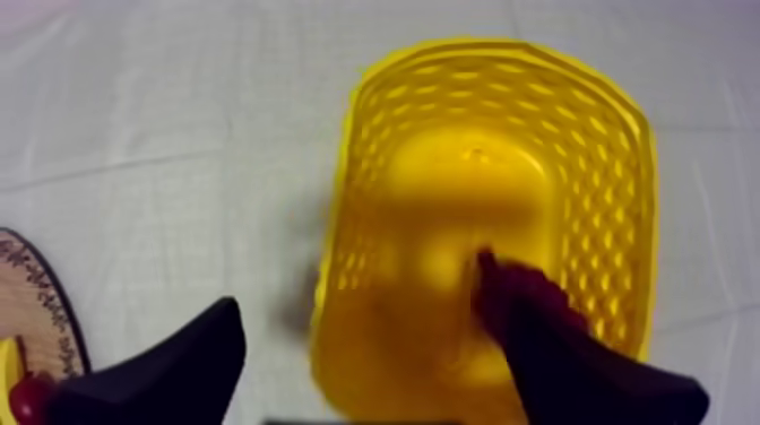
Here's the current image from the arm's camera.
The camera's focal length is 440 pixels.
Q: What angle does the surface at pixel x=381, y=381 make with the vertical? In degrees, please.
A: 19
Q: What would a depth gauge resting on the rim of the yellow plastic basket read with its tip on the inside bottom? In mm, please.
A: 101
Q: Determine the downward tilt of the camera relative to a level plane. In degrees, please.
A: 80
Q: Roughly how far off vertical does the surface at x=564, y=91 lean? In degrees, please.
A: 3
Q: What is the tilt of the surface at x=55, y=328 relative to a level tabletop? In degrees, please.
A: 7
